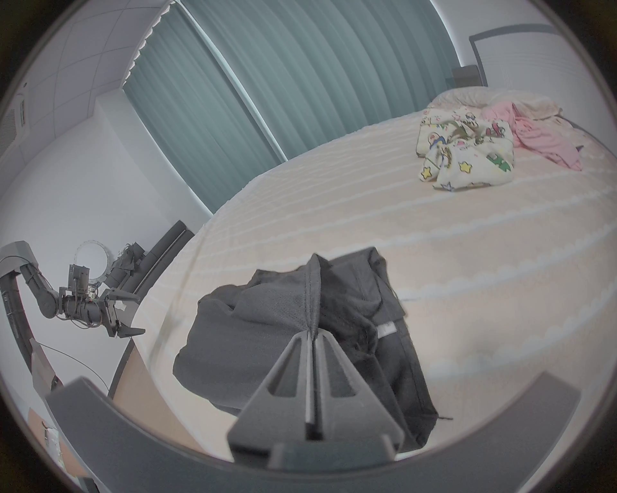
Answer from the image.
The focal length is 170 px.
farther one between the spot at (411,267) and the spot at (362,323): the spot at (411,267)
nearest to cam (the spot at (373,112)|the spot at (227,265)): the spot at (227,265)
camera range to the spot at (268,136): 55.5 inches
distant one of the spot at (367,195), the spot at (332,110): the spot at (332,110)
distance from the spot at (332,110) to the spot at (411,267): 60.2 inches
